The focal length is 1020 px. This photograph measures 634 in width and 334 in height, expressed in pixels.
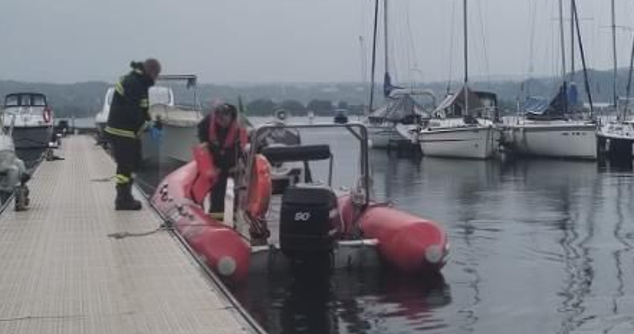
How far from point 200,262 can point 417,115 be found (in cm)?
3820

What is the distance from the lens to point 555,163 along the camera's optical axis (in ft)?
119

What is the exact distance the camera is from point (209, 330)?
266 inches

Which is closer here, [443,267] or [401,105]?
[443,267]

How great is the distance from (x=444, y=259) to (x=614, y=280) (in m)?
2.10

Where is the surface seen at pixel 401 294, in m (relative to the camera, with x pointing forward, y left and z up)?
(10.97, -0.91, -1.37)

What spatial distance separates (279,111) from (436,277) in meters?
2.98

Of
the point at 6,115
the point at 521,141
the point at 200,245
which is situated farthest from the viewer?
the point at 521,141

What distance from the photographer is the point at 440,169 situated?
3464cm

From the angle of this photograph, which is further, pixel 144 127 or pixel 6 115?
pixel 6 115

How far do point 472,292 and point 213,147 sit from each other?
3.66 m

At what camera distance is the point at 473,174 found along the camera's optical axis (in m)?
31.3

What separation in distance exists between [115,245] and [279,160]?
2.58 meters

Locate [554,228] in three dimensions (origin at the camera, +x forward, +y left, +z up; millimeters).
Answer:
(17149, -4031, -1038)

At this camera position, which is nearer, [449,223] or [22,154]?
[449,223]

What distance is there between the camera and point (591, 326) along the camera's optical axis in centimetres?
950

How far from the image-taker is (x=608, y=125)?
1580 inches

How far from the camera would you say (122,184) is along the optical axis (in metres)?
13.7

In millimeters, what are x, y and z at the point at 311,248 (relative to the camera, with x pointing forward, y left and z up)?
(10882, 60, -864)

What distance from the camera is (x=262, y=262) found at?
37.6 feet

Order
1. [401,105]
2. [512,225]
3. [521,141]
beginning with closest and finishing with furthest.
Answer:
[512,225] → [521,141] → [401,105]

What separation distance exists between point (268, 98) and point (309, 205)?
59168 millimetres

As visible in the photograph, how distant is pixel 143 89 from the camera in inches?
520
